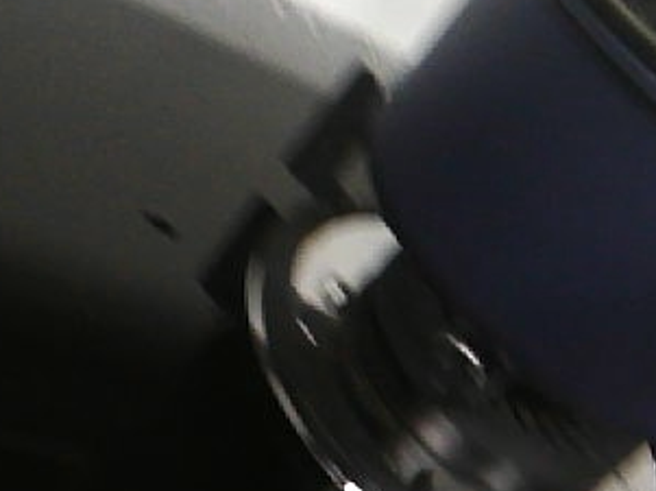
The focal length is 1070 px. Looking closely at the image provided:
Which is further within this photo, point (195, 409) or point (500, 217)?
point (195, 409)

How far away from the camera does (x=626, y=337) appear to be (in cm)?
25.9

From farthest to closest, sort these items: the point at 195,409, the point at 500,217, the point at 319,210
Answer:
the point at 319,210 > the point at 195,409 > the point at 500,217

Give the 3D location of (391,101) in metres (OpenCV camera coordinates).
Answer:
(0.019, -0.042, 0.314)

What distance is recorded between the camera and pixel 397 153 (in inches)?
11.66

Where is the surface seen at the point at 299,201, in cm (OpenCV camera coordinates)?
(-1.1, -1.6, 40.0)

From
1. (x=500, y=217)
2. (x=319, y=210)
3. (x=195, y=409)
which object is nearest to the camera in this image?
(x=500, y=217)

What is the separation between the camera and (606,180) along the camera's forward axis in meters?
0.25

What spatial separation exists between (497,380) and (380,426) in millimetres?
40

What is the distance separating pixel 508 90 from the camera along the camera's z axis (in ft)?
0.86

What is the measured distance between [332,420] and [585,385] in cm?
8.0

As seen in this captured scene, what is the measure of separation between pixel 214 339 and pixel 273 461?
44mm

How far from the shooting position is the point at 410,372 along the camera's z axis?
1.042 ft

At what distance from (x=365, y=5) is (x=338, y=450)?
33.9cm

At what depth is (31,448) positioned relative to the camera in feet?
0.84

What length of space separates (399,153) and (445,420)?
0.265 feet

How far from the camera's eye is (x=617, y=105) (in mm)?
241

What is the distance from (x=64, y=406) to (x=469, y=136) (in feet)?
0.40

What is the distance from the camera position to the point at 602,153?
245 mm

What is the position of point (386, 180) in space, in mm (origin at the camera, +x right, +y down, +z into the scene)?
(17, -18, 300)

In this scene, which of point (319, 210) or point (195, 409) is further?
point (319, 210)

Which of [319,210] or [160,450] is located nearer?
[160,450]

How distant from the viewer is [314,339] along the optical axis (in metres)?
0.33
